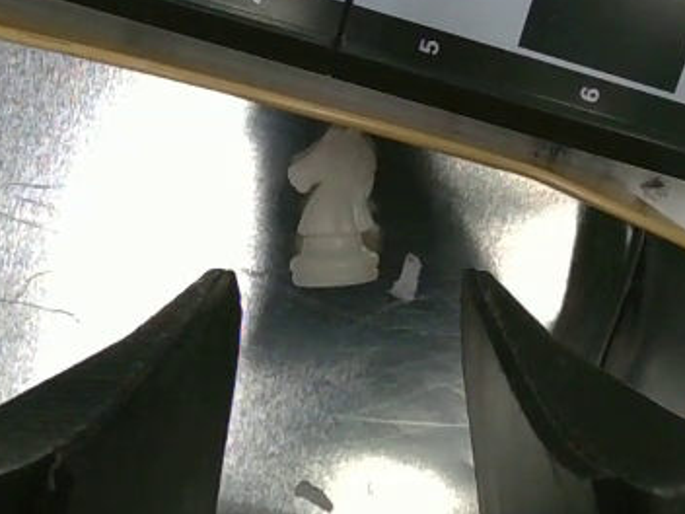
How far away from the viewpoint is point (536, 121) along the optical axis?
0.157 meters

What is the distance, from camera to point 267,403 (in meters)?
0.189

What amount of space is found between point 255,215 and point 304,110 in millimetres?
55

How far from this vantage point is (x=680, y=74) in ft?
0.501

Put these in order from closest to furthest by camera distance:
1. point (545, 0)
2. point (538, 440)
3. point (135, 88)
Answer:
point (538, 440) → point (545, 0) → point (135, 88)

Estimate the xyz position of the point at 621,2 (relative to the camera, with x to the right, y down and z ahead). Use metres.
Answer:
(0.052, -0.047, 0.149)

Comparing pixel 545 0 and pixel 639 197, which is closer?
pixel 545 0

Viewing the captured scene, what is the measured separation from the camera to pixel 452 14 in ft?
0.496

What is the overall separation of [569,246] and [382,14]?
2.50 inches

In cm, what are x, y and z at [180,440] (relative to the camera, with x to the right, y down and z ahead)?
(-2.0, 2.2, 10.8)

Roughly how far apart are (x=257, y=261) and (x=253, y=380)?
2.7 cm

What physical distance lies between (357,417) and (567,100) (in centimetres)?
8.2

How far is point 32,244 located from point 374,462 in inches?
3.45

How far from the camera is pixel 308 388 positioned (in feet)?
0.615

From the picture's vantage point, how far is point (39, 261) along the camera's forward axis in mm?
182

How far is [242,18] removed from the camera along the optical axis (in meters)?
0.153

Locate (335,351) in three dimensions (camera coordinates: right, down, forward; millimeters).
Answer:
(-1, 20, 185)

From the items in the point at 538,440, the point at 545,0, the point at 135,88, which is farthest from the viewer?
the point at 135,88

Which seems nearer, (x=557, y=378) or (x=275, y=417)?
(x=557, y=378)

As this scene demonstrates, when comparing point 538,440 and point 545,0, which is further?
point 545,0

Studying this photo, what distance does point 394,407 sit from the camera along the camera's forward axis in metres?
0.188

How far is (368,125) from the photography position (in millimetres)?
126

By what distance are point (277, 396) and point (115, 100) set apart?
0.235 feet
